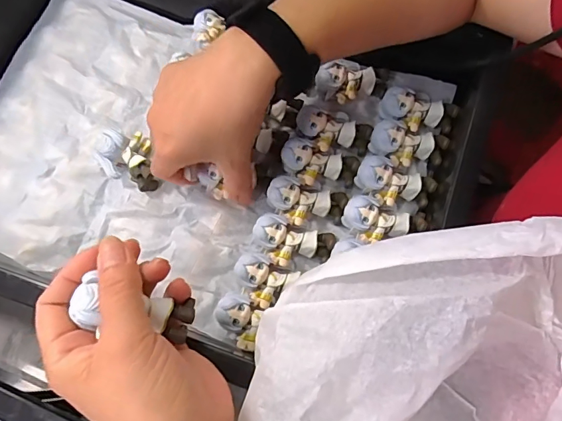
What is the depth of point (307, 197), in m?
0.331
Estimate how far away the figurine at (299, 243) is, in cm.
33.2
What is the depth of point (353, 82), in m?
0.360
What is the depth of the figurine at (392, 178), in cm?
34.8
